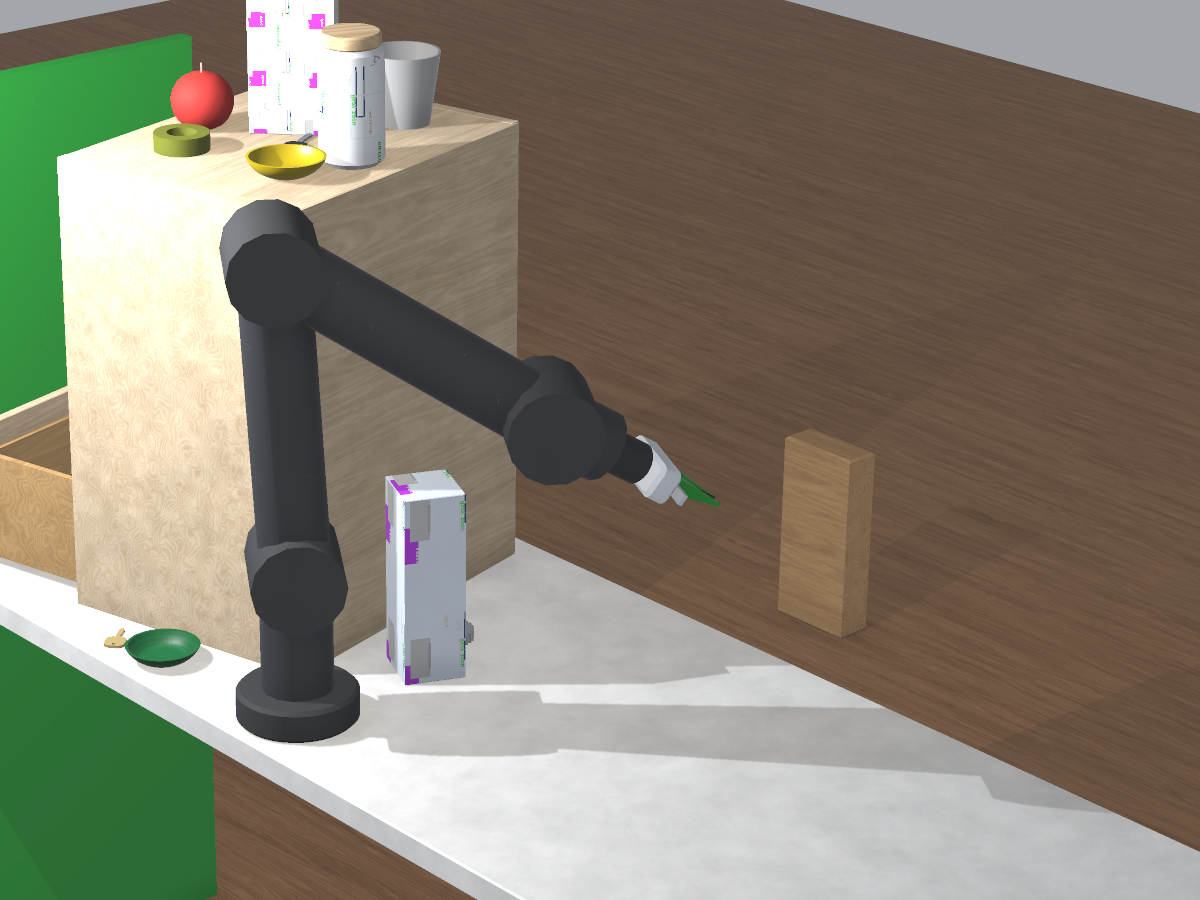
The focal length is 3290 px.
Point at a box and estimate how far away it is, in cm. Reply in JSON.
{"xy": [426, 576], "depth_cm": 340.7}
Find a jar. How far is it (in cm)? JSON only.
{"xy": [351, 95], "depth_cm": 336.7}
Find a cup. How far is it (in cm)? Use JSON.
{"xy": [409, 83], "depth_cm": 351.1}
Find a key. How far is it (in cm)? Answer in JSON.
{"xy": [116, 640], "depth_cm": 352.7}
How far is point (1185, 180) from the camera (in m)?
7.597
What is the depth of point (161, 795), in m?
4.385
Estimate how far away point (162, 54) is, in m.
4.028
